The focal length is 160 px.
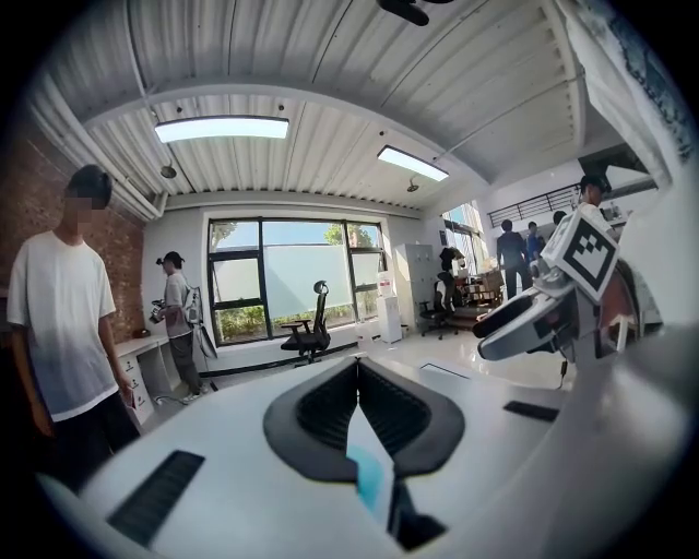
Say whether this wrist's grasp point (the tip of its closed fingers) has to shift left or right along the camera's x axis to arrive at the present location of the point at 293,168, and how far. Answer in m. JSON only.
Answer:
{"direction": "left", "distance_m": 0.897}

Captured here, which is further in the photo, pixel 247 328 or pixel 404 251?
pixel 404 251

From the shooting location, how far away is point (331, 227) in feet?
11.119

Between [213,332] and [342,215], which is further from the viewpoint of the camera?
[342,215]

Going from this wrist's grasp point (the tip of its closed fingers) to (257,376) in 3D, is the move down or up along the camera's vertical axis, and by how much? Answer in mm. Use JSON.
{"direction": "down", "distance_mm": 1337}

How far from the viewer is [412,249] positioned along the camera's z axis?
132.40 inches

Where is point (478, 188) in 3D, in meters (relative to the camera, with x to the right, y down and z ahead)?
(2.563, -1.906, 2.680)

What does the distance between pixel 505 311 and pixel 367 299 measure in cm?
343.3

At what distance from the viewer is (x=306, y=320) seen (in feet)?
7.723

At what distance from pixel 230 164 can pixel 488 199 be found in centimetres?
772.5

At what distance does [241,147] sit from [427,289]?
13.000 ft

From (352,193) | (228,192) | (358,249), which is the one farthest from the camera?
(358,249)

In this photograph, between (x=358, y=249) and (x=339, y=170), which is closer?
(x=339, y=170)

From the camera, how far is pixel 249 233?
2.623 metres

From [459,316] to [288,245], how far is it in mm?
3870

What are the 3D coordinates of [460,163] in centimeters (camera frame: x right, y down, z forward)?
(155.7, -173.1, 189.0)

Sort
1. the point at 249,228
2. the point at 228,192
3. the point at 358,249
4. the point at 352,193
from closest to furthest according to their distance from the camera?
the point at 228,192 < the point at 249,228 < the point at 352,193 < the point at 358,249

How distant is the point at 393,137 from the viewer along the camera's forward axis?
1694 millimetres

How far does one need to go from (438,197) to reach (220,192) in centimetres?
443.3

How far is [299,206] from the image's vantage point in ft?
9.149

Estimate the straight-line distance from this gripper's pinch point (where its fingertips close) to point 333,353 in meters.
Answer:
2.968

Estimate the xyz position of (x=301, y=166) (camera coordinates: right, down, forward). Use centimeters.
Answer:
(-75.4, -165.0, 205.9)

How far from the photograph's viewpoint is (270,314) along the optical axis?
2.664m

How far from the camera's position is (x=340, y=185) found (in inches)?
106.85

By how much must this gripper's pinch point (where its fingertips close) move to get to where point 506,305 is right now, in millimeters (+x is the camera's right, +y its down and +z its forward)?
(219, -17, 86)

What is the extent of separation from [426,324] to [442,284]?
2.976 feet

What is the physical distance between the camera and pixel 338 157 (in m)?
2.013
